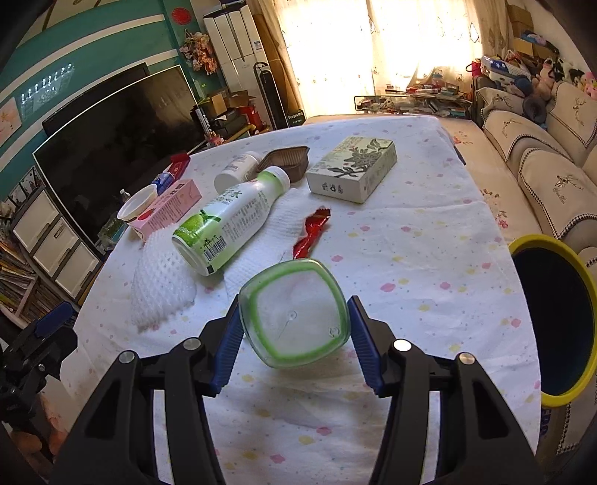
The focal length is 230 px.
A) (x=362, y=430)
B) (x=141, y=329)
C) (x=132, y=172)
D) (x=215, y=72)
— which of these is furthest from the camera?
(x=215, y=72)

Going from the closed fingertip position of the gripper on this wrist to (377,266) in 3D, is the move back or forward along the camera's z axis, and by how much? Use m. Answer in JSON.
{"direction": "forward", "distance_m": 0.059}

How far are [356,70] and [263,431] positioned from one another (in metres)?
2.93

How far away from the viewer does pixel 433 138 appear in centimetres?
28.4

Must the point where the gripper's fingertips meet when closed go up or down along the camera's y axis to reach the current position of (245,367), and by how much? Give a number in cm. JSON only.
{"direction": "down", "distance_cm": 5.8}

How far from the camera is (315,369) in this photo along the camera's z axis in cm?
14.3

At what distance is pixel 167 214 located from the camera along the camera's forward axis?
0.31 m

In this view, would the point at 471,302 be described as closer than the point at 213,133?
Yes

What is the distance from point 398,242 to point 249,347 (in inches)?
6.27

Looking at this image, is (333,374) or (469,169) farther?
(469,169)

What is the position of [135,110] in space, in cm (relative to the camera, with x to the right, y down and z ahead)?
(-125.3, -103.9, 122.6)

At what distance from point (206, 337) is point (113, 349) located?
0.755 ft

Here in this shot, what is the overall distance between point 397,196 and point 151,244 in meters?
0.32

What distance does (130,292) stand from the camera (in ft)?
0.80

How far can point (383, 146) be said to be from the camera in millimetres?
266

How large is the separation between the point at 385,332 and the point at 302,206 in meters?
0.20

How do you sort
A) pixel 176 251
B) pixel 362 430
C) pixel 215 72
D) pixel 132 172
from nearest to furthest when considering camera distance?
pixel 362 430
pixel 176 251
pixel 132 172
pixel 215 72

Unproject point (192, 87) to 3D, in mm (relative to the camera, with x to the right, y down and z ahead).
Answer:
(-1089, -1638, 1810)

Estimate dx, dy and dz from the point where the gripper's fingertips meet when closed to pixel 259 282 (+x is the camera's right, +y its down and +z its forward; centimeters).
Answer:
(-1.9, -1.7, -1.9)

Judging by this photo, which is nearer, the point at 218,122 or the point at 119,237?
the point at 119,237

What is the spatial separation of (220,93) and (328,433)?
2370mm

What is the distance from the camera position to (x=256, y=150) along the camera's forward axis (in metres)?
0.41

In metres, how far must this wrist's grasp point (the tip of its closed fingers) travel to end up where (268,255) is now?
0.11

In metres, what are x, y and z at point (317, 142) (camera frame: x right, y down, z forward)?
(0.035, -0.174, 0.365)

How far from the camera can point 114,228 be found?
1.14 meters

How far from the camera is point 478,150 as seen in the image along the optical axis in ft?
3.75

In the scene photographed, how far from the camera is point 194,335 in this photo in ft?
0.60
